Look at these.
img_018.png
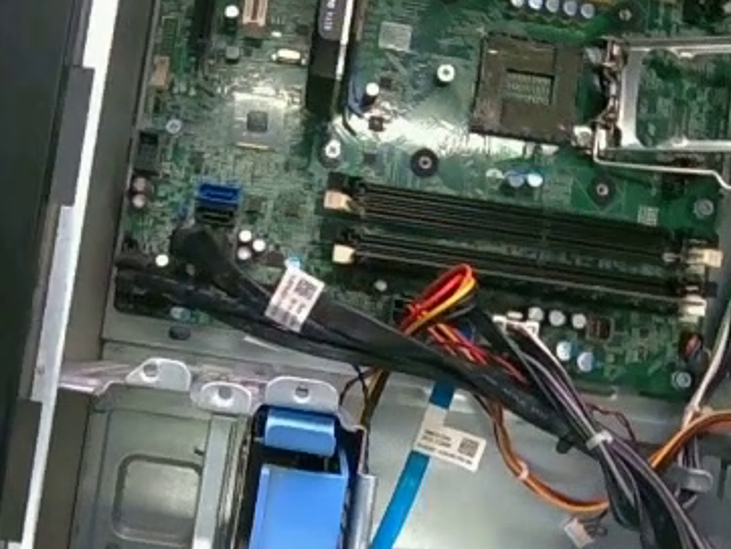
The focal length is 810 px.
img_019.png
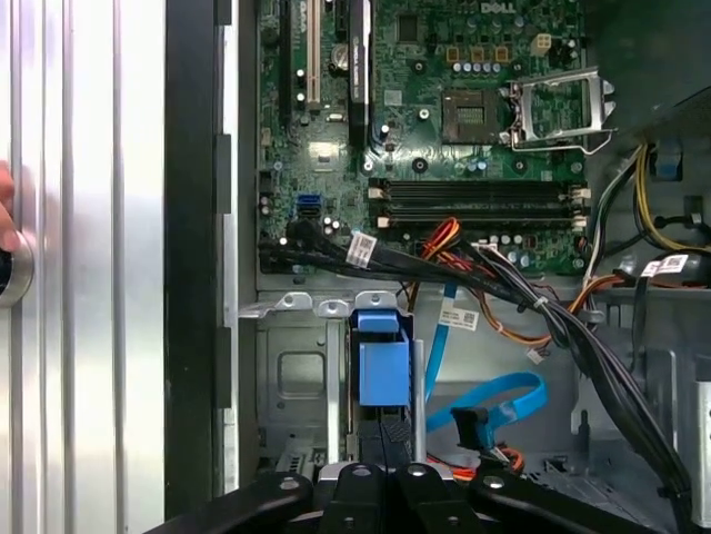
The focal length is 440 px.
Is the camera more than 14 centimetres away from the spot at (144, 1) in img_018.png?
yes
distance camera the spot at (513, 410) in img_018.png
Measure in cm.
28.0 centimetres
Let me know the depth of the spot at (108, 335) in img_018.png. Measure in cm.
32.9 centimetres
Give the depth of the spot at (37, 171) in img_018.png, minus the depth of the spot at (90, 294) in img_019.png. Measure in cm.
-17.1 centimetres
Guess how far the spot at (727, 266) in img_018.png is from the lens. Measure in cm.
36.1 centimetres
